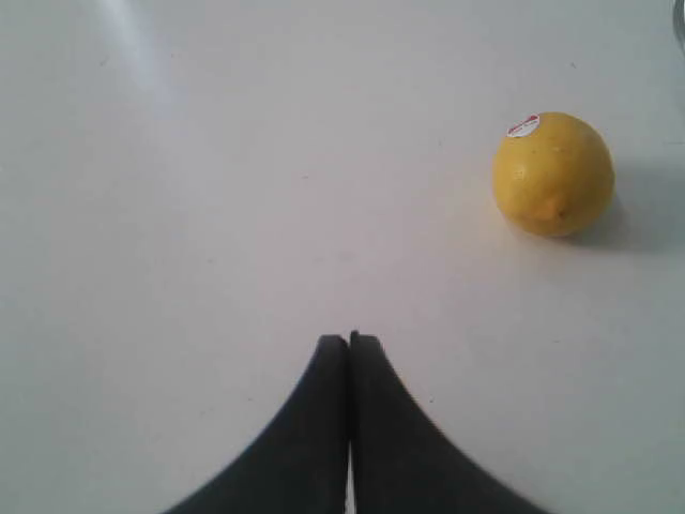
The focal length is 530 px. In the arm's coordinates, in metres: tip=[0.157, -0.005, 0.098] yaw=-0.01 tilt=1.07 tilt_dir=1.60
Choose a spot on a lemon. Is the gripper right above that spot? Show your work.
Lemon: pixel (552, 170)
Spot straight below the gripper: (361, 500)
Gap right in the picture ≈ 0.088 m
Gap up in the picture ≈ 0.121 m
Picture right, in the arm's axes = (cos(yaw), sin(yaw)) = (cos(-0.01), sin(-0.01)) = (1.000, -0.010)
Picture up, in the arm's axes = (-sin(yaw), cos(yaw)) = (0.010, 1.000)
Move = gap right × picture right + gap up × picture up = 0.088 × (1.000, -0.010) + 0.121 × (0.010, 1.000) = (0.089, 0.120) m
Target = tip + move = (0.157, -0.005) + (0.089, 0.120) = (0.246, 0.115) m
Length of the move = √(0.089² + 0.120²) = 0.149 m
Lined up (within 0.02 m)? 0.149 ≥ 0.02, so no
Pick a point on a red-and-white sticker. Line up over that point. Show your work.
Red-and-white sticker: pixel (519, 131)
Spot straight below the gripper: (361, 500)
Gap right in the picture ≈ 0.080 m
Gap up in the picture ≈ 0.150 m
Picture right, in the arm's axes = (cos(yaw), sin(yaw)) = (cos(-0.01), sin(-0.01)) = (1.000, -0.010)
Picture up, in the arm's axes = (-sin(yaw), cos(yaw)) = (0.010, 1.000)
Move = gap right × picture right + gap up × picture up = 0.080 × (1.000, -0.010) + 0.150 × (0.010, 1.000) = (0.082, 0.149) m
Target = tip + move = (0.157, -0.005) + (0.082, 0.149) = (0.239, 0.144) m
Length of the move = √(0.082² + 0.149²) = 0.170 m
Lined up before the move (within 0.02 m)? 0.170 ≥ 0.02, so no
